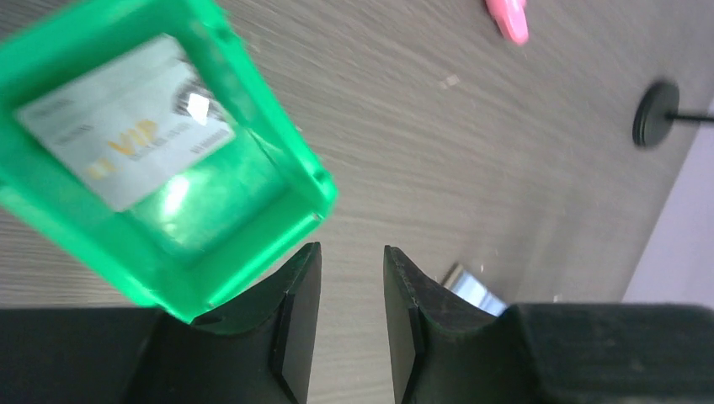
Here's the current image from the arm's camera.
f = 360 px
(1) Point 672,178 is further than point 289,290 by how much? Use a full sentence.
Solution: How much farther point 672,178 is than point 289,290 from the camera: 62 cm.
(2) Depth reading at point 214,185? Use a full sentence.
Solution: The distance from the camera to point 214,185 is 26 cm.
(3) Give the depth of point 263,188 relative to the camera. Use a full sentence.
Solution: The camera's distance to point 263,188 comes out to 28 cm.
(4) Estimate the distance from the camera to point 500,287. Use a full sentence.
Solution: Point 500,287 has a depth from the camera of 50 cm.
